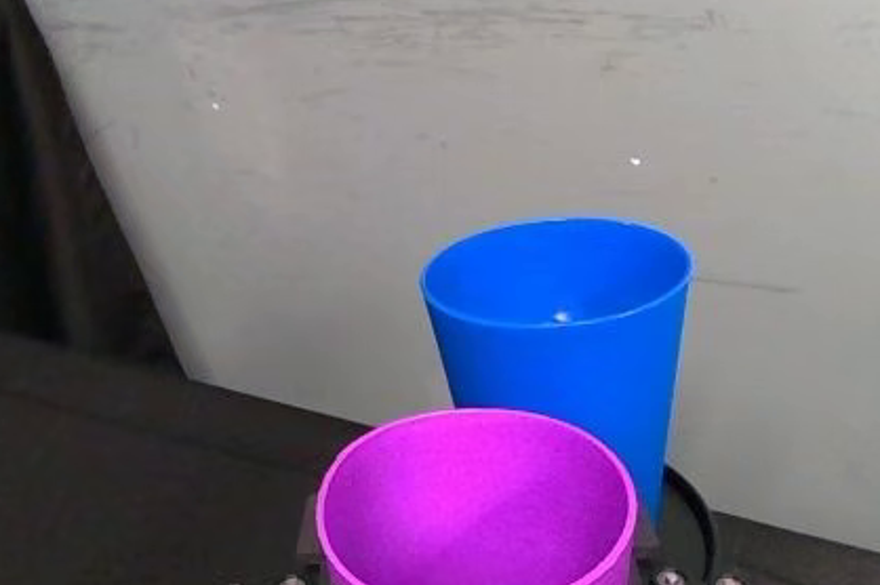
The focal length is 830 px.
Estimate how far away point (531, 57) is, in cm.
59.1
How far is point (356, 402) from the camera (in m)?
0.887
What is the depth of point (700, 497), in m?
0.244
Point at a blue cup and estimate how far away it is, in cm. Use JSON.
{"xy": [556, 335], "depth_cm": 18.0}
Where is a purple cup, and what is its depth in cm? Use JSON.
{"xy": [476, 581], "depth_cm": 16.2}
